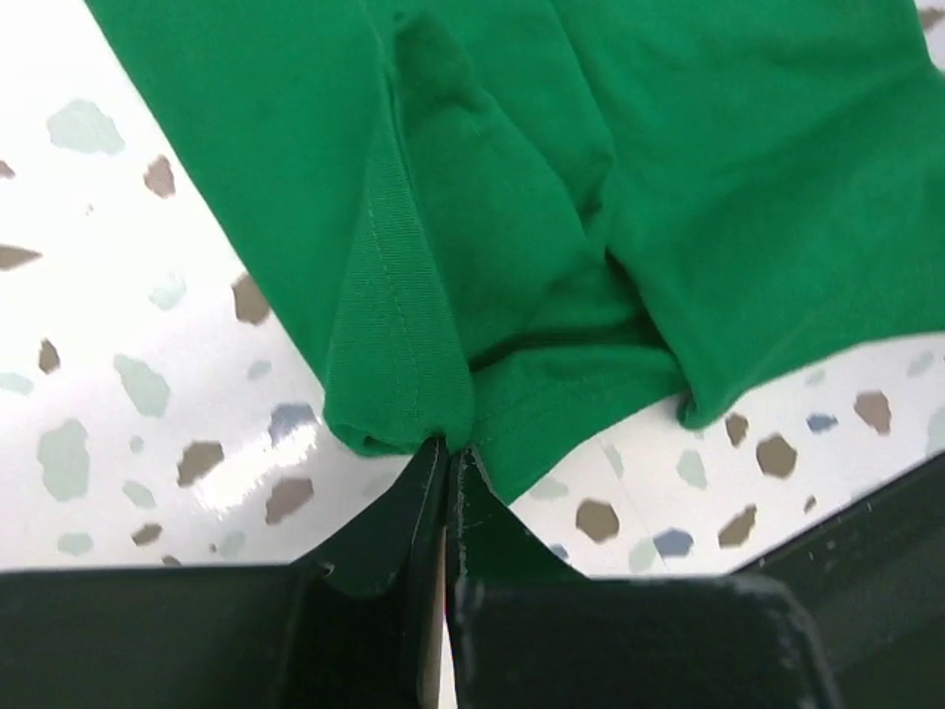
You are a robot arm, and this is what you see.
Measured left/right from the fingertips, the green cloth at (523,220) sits 2.0 cm right.
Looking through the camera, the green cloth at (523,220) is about 16.5 cm away.
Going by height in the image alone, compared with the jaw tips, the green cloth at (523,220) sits higher.
